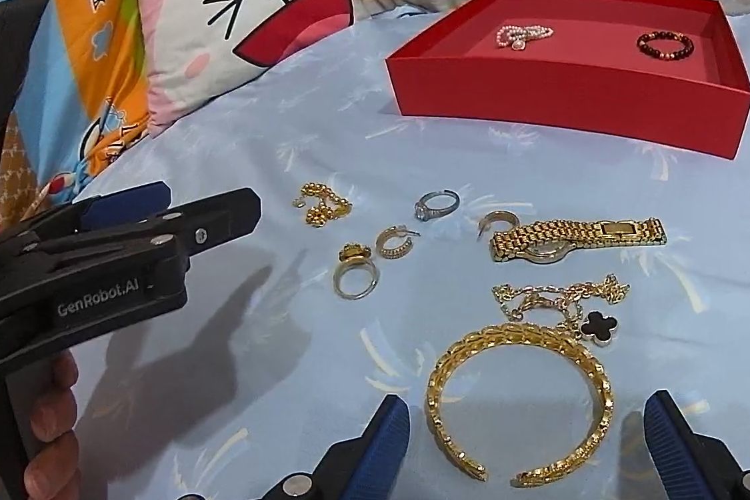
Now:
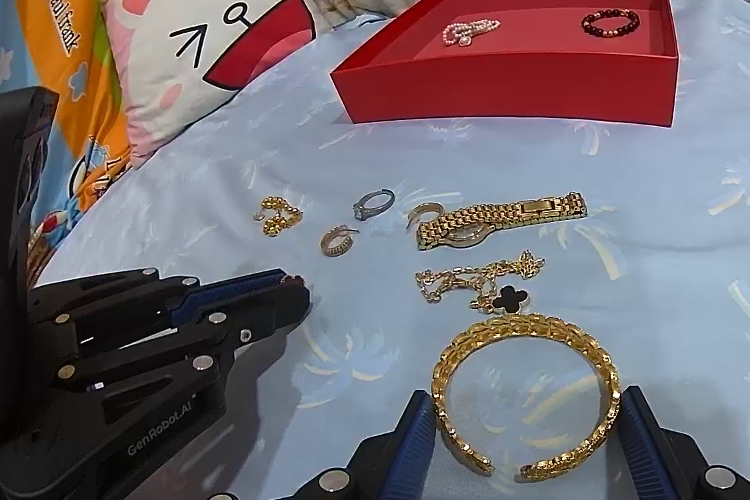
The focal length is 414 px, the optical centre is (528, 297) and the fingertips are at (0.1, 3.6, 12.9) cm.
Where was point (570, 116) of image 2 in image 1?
[635, 137]
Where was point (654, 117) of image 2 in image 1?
[718, 148]
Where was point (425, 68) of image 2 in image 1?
[480, 67]
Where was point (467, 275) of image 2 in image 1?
[550, 295]
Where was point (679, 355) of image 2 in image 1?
out of view
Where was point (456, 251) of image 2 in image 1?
[535, 267]
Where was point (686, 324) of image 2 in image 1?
out of view
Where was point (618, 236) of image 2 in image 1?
[696, 268]
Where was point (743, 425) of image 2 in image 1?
out of view
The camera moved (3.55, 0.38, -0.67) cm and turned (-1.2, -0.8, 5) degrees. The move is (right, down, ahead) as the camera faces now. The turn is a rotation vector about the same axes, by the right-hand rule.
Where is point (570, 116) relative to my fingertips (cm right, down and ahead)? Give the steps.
Same point in image 1: (635, 137)
Lens distortion: too large to triangulate
Depth by eye: about 24.5 cm
Right of the camera: about 2.7 cm
Down from the camera: about -11.6 cm
From the fingertips = (right, down, depth) - fingertips = (2.7, -11.6, 24.5) - (0.1, 3.6, 12.9) = (2.6, -15.2, 11.6) cm
Between the fingers? no
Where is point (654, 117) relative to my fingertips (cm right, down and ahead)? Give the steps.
Same point in image 1: (718, 148)
Lens distortion: too large to triangulate
Depth by eye: about 23.0 cm
Right of the camera: about 7.8 cm
Down from the camera: about -11.2 cm
From the fingertips = (right, down, depth) - fingertips = (7.8, -11.2, 23.0) - (0.1, 3.6, 12.9) = (7.7, -14.8, 10.1) cm
Between the fingers? no
